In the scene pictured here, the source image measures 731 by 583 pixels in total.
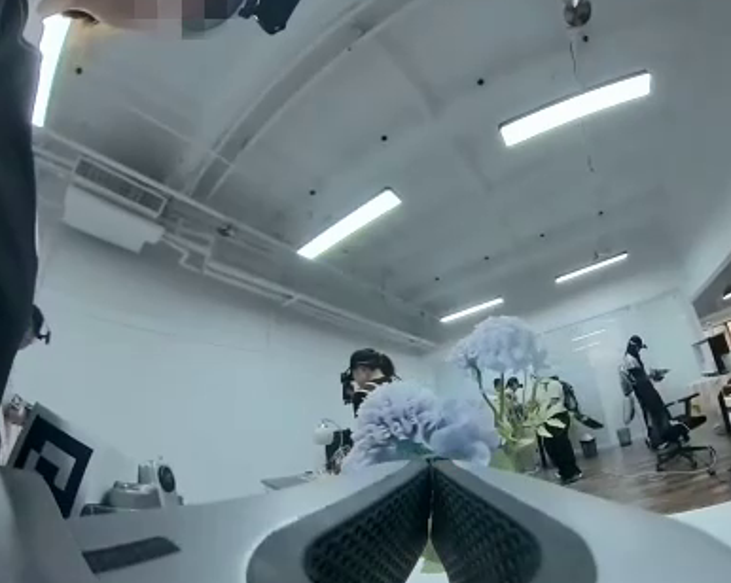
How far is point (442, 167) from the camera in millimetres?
3135

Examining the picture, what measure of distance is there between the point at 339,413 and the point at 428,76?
437.0cm

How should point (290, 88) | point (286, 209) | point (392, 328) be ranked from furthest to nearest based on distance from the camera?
point (392, 328) > point (286, 209) > point (290, 88)

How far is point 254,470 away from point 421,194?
12.909ft

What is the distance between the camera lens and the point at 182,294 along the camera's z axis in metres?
3.289

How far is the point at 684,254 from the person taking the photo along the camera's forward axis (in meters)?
3.005

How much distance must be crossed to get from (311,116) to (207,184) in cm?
134.7

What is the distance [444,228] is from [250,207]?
264.2 cm

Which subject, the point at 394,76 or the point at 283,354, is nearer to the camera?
the point at 394,76

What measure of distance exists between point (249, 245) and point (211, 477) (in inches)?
105.07

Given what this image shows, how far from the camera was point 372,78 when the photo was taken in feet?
7.351

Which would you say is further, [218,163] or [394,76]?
[218,163]

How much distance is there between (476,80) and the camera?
2.199m

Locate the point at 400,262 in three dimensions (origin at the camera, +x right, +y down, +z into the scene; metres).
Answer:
(0.590, -0.510, 4.912)

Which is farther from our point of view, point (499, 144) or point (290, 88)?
point (499, 144)

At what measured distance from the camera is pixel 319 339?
4.469 meters

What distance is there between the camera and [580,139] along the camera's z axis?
258.0cm

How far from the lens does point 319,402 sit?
158.95 inches

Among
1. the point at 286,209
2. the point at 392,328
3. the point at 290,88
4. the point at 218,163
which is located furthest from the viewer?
the point at 392,328

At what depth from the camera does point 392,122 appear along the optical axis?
263.8 cm

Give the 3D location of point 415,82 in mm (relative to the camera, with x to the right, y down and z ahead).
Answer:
(363, -1887, 2266)

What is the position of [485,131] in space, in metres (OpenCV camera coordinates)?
(1.204, -1.751, 2.688)

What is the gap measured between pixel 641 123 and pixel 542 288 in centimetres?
357.2
